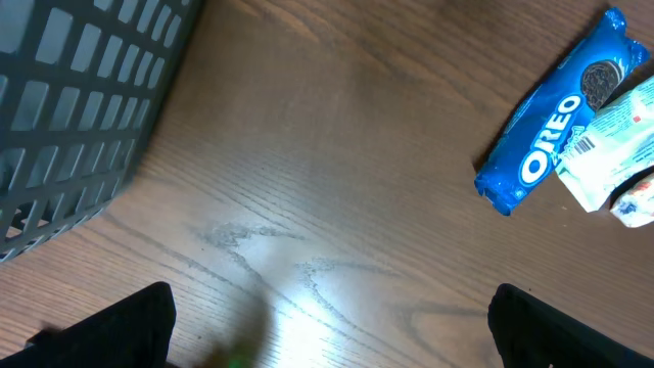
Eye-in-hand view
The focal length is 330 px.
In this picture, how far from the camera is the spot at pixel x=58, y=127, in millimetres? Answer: roughly 185 millimetres
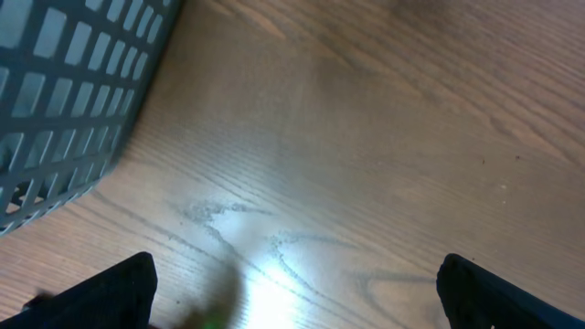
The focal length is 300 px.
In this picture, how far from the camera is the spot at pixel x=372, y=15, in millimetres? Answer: roughly 312 millimetres
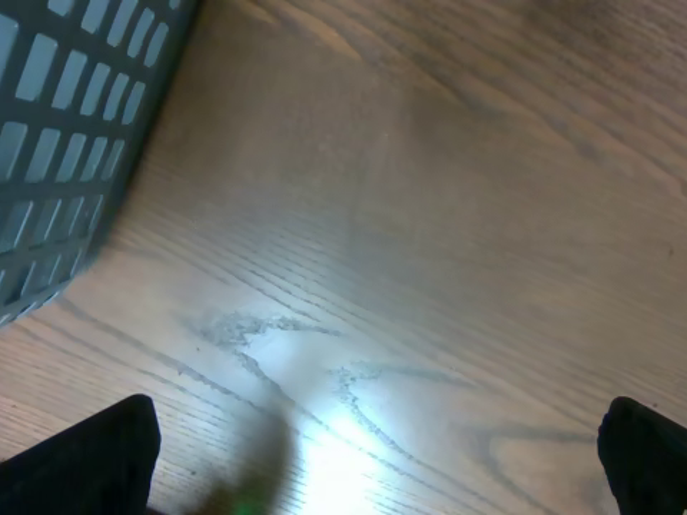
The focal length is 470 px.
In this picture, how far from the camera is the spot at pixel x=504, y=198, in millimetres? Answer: roughly 321 millimetres
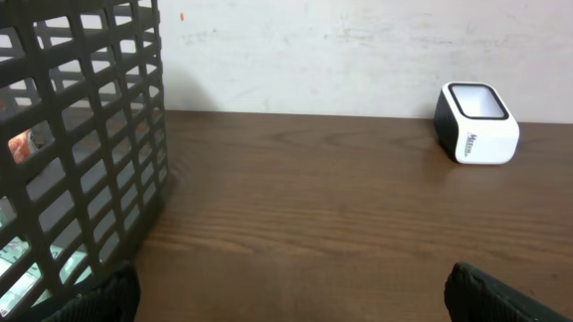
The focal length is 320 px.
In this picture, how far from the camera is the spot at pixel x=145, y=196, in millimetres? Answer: roughly 332 millimetres
